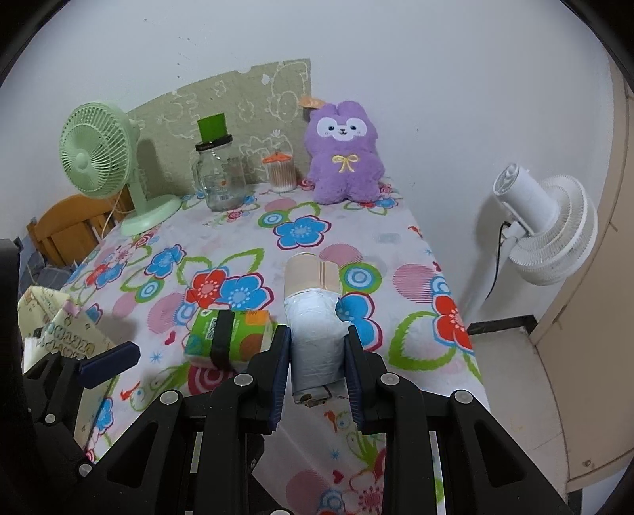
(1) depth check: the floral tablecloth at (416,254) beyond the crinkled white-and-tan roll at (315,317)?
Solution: yes
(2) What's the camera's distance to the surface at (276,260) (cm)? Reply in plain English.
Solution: The distance from the camera to the surface at (276,260) is 30.8 centimetres.
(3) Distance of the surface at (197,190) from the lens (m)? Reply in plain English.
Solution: Along the camera's viewing axis, the surface at (197,190) is 0.563 metres out.
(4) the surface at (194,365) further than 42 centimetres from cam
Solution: no
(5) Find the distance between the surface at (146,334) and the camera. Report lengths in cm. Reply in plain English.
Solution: Relative to the camera, the surface at (146,334) sits at a depth of 22.7 centimetres.
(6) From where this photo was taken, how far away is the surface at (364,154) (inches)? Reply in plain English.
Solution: Along the camera's viewing axis, the surface at (364,154) is 15.1 inches out.
